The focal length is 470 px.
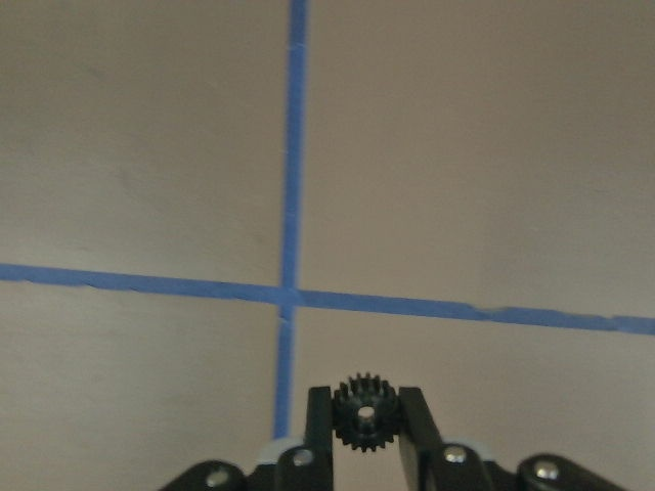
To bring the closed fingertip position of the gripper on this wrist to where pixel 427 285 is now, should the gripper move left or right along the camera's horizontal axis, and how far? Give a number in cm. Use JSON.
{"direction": "right", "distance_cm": 4.3}

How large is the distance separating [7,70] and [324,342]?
233 millimetres

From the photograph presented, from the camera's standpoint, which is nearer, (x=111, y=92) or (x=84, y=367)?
(x=111, y=92)

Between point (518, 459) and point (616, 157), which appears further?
point (518, 459)

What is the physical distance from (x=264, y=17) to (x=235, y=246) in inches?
4.91

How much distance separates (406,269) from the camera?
27.2 cm

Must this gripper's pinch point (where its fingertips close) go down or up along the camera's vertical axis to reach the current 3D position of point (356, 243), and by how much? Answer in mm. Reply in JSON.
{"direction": "up", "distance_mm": 59}

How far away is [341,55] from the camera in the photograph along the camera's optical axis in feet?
0.832

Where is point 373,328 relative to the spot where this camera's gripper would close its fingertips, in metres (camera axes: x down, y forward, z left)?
(-0.009, 0.119, -0.012)

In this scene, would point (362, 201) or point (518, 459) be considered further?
point (518, 459)

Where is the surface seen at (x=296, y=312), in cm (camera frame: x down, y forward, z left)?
(4.1, 27.7, 2.2)

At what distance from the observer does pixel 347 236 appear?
0.270m

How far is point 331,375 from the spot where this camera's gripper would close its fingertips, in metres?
0.126

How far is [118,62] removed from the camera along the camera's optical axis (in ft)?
0.838

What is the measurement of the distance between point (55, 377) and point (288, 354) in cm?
14.2

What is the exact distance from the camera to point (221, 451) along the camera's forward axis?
292mm

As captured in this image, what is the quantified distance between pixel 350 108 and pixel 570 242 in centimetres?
14.6

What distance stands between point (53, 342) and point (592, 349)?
32.0 cm

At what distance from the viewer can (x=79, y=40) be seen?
0.254m

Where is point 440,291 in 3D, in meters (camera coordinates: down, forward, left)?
(0.028, 0.274, -0.062)

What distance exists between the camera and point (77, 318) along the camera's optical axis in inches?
11.00

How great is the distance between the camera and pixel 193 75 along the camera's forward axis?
256 millimetres

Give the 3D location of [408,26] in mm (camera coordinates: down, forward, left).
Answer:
(-115, 251, -40)

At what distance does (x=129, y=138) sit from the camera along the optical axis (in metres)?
0.262

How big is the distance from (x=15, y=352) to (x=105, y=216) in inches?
4.06
